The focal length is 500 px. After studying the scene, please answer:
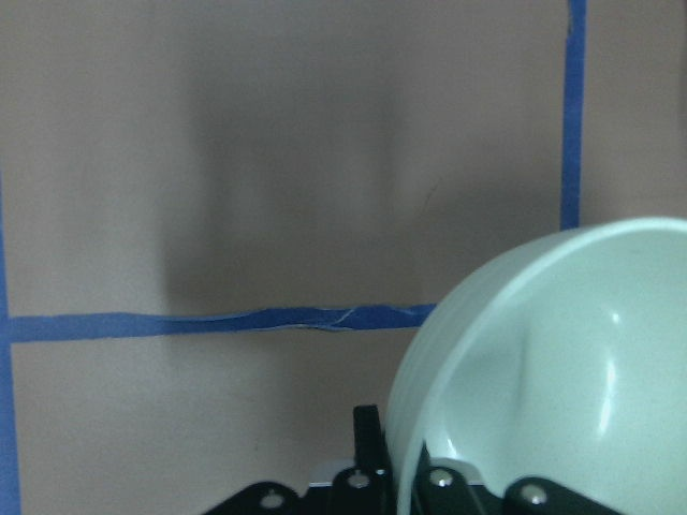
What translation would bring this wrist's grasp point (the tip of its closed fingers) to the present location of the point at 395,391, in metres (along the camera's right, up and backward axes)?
(0.002, 0.019, 0.015)

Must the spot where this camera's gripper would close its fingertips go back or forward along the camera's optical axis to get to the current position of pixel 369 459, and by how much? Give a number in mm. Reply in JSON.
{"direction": "back", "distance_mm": 36}

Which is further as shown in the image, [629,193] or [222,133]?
[629,193]

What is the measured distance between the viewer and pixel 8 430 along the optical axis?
191mm

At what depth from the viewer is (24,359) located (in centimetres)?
19.1

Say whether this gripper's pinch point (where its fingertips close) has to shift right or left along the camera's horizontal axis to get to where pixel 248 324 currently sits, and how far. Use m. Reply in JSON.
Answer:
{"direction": "left", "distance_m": 0.053}

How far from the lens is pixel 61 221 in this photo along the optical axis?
19.0 cm

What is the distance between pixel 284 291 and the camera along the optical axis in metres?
0.210

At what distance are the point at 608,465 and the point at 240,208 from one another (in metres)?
0.164

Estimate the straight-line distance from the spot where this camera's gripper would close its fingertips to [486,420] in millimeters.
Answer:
35

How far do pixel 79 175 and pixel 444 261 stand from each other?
15.4cm

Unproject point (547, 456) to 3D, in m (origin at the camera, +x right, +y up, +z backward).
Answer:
(0.069, -0.068, -0.170)

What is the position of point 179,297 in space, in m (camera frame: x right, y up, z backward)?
(-0.067, -0.015, -0.201)

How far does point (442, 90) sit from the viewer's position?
0.218 m

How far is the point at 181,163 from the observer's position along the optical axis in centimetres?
19.8

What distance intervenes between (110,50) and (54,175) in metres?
0.052

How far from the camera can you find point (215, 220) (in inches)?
7.96

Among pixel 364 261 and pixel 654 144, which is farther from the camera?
pixel 654 144

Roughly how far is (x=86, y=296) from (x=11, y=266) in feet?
0.094

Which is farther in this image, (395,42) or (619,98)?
(619,98)

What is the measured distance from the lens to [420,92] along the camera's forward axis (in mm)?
216

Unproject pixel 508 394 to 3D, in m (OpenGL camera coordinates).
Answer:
(0.054, -0.045, -0.166)

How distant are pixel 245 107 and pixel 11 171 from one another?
0.296 feet

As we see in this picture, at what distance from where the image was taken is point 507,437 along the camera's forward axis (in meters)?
0.169
